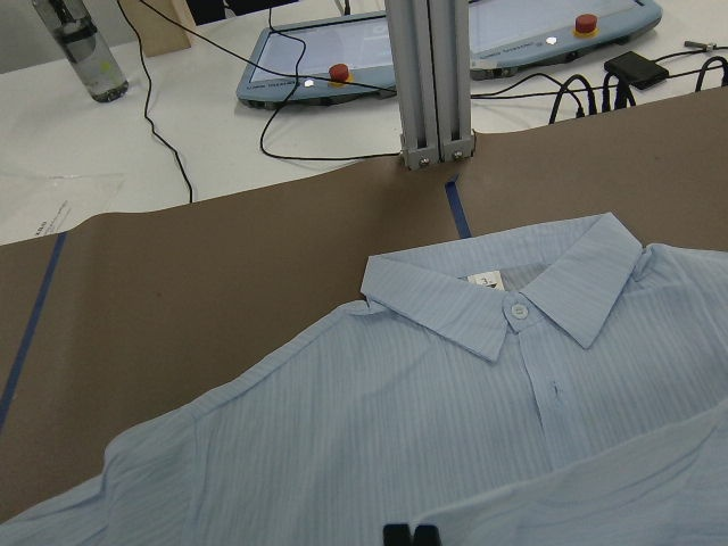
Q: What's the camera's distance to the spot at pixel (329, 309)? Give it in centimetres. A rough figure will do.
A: Around 43 centimetres.
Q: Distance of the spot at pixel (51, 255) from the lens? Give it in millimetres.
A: Around 533 millimetres.
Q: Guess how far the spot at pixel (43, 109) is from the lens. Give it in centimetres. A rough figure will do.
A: Around 96 centimetres.
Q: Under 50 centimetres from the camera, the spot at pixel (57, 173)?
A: Nope.
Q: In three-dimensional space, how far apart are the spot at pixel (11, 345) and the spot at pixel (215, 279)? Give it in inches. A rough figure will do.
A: Around 7 inches.
